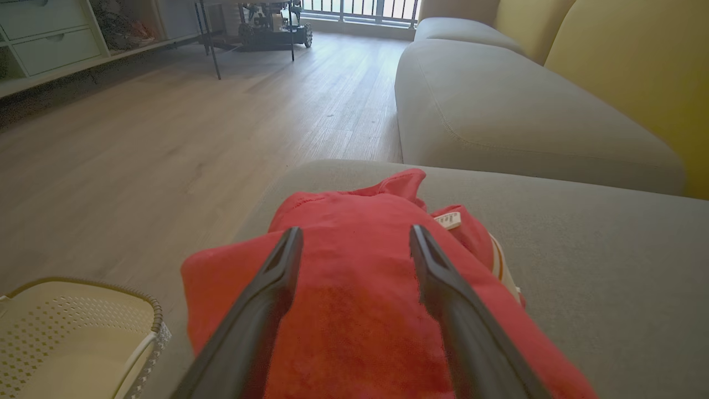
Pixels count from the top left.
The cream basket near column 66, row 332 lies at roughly 49 centimetres from the camera.
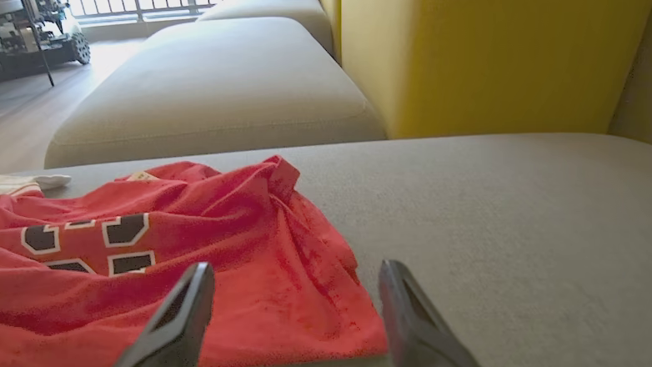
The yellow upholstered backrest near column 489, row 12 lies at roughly 52 centimetres from the camera.
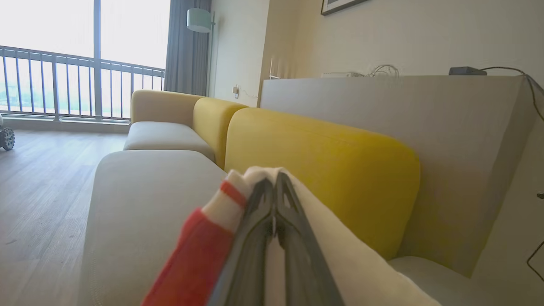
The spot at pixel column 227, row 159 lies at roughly 137 centimetres from the camera.
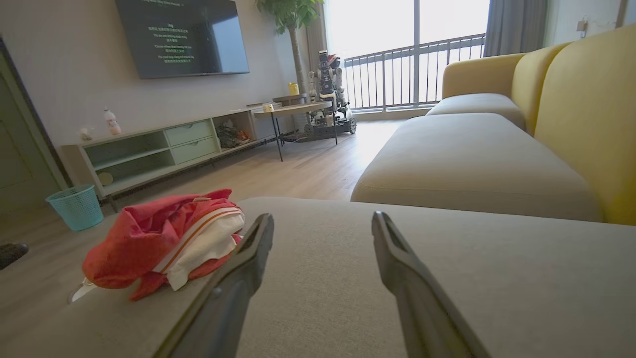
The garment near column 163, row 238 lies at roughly 30 centimetres from the camera.
